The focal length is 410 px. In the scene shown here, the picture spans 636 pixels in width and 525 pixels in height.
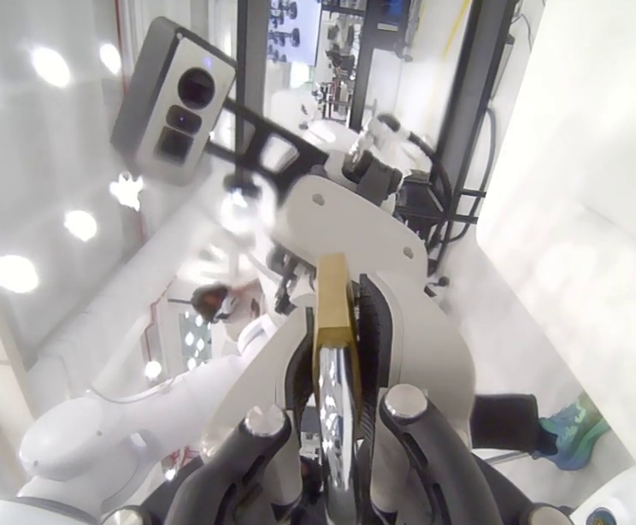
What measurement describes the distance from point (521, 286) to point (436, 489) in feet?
1.259

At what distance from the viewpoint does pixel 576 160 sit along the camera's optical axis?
0.342 metres

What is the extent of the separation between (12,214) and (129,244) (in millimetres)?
1651

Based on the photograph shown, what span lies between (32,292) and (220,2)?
145.91 inches

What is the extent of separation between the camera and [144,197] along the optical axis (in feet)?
17.798

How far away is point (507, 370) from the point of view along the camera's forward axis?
1647 mm

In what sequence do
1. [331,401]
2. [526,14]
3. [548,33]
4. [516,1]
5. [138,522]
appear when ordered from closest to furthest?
[138,522] → [331,401] → [548,33] → [516,1] → [526,14]

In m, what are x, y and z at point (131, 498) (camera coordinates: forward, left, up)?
(0.506, 0.248, -0.307)

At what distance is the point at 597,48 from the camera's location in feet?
1.098

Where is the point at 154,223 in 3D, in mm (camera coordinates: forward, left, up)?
(5607, 2164, 489)

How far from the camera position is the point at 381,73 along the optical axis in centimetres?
442.5

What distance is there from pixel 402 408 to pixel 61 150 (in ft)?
16.148

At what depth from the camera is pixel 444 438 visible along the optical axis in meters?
0.079

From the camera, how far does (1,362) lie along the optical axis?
304.8cm

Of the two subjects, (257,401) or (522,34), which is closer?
(257,401)

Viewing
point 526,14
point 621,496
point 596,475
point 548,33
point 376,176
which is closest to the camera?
point 376,176

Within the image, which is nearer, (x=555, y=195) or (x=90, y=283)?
(x=555, y=195)

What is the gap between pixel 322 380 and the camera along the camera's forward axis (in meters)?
0.096

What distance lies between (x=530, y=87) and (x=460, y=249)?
7.229ft

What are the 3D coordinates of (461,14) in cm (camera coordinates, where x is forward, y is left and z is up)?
(329.6, -109.8, 190.8)

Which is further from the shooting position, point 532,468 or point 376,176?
point 532,468

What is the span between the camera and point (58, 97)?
4.100m

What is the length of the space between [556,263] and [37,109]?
4.661 m
